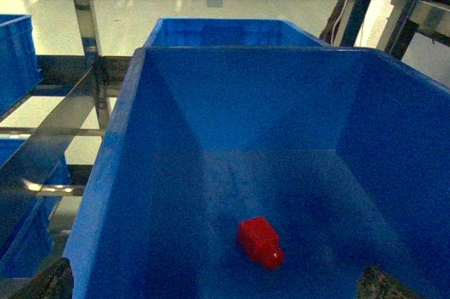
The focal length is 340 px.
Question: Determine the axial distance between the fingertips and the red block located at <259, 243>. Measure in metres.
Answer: Roughly 0.216 m.

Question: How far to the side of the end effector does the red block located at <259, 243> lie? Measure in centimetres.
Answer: 6.8 cm to the right, approximately.

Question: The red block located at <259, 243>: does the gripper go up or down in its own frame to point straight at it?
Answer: Shift down.

